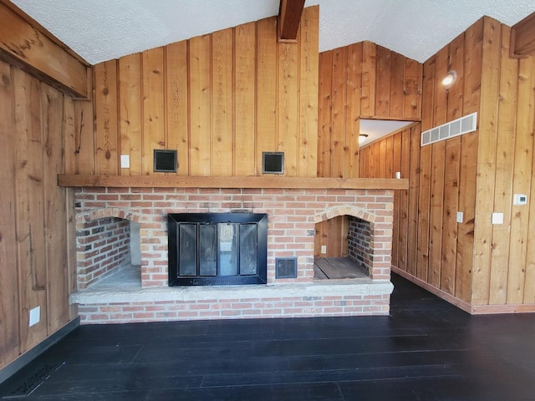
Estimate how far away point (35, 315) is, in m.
1.702
